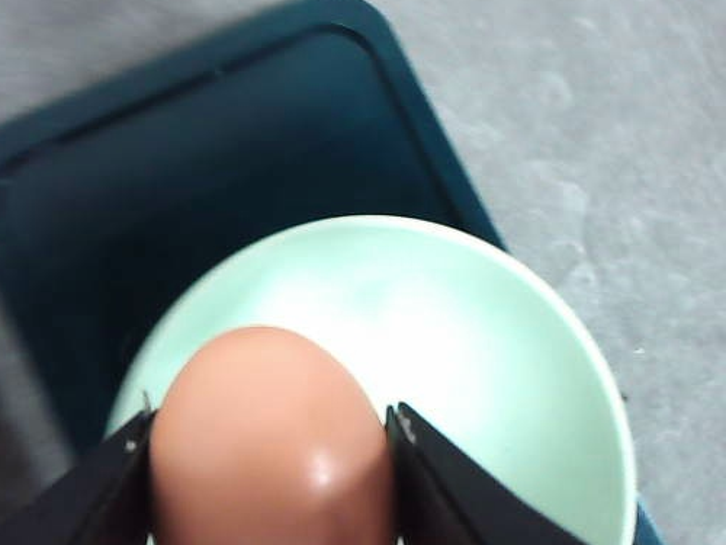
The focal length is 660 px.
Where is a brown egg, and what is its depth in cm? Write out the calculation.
Location: (272, 475)
Edges: (151, 479), (390, 467)
Apparent span = √((390 − 151)² + (479 − 467)²) = 239 px
True span ≈ 4.0 cm
Depth = focal length × true span ÷ apparent span = 660 × 4.0 ÷ 239 = 11.0 cm
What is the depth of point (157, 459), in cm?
10.9
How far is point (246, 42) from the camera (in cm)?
24.0
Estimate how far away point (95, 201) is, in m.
0.229
